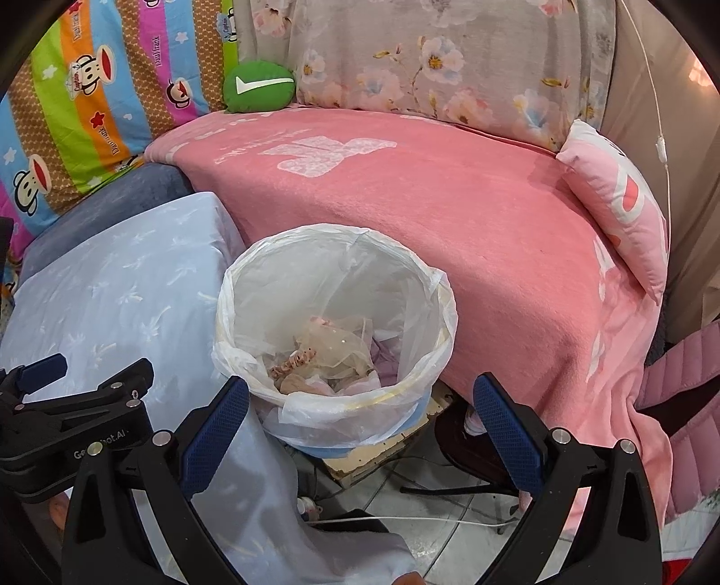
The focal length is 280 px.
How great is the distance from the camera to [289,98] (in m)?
1.013

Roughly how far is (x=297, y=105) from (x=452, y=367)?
1.294 metres

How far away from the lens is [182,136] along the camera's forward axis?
29.99 inches

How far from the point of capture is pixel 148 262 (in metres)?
0.339

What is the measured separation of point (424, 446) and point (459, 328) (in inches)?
27.52

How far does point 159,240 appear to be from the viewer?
37.7cm

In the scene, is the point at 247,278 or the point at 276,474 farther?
the point at 247,278

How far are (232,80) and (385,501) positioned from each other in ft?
5.896

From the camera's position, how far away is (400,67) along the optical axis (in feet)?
2.289

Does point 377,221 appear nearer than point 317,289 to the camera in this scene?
Yes

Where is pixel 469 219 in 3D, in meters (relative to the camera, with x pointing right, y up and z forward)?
(0.146, 0.114, 0.349)

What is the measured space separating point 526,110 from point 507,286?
27.74 inches

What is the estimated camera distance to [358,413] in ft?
0.660

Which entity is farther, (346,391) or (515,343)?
(346,391)

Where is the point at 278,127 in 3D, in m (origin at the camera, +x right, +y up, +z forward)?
(-0.258, 0.542, 0.710)

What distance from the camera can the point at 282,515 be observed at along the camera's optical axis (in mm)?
155

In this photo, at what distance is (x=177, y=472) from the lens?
0.183ft

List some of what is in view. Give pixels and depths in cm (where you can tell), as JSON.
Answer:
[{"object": "pink blanket", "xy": [428, 198], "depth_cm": 38.3}, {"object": "striped cartoon quilt", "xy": [90, 90]}, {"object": "white plastic bag", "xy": [333, 288], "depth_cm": 41.9}, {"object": "green round cushion", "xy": [259, 86], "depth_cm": 91.5}, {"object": "floral cover", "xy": [428, 59]}]
